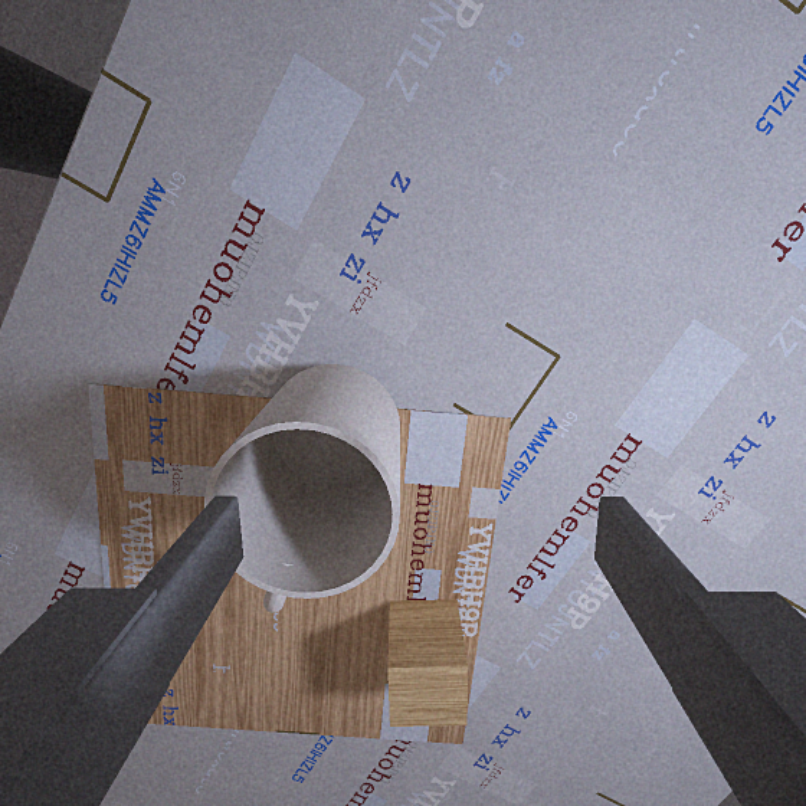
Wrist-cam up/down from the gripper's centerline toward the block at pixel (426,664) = down
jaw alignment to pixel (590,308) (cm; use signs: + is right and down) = 10.0, -4.8
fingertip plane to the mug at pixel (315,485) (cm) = 16.4
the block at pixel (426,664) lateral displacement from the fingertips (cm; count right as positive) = 0.7
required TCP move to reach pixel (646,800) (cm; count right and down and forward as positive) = 17.9, 32.6, 18.5
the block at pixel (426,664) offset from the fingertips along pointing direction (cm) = 11.7
